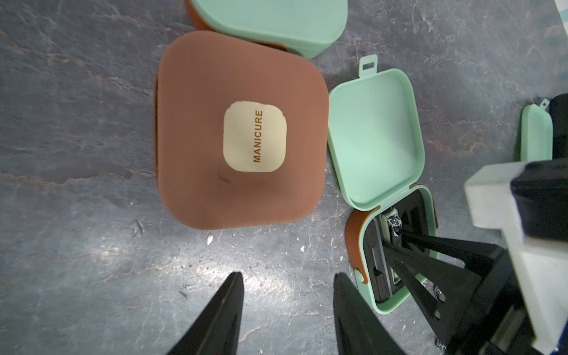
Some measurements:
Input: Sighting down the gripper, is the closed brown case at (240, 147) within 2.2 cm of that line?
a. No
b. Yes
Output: a
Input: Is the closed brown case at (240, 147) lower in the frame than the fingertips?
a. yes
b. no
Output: b
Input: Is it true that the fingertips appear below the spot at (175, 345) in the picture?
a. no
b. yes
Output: a
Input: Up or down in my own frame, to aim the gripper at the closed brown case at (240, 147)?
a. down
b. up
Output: b
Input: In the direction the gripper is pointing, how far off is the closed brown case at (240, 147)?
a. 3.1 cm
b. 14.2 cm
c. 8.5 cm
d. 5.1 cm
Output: d
